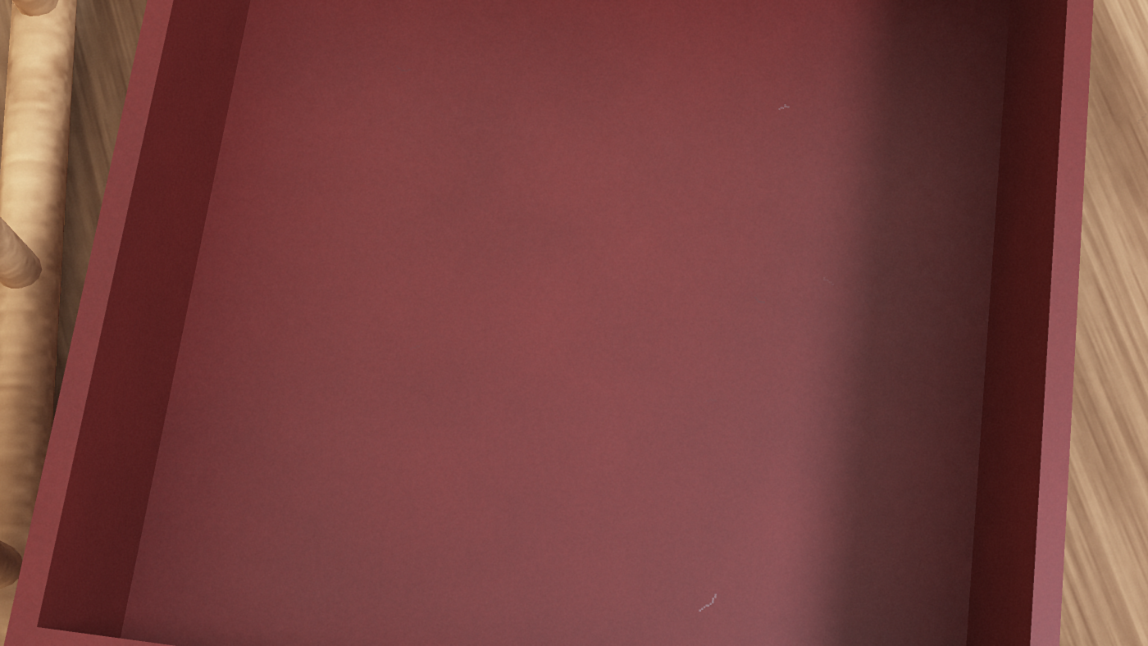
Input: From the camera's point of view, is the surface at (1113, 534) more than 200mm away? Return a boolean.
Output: True
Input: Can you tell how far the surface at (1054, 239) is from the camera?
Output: 259mm
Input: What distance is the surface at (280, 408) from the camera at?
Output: 297mm
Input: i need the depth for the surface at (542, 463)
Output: 294mm
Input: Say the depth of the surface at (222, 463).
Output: 294mm
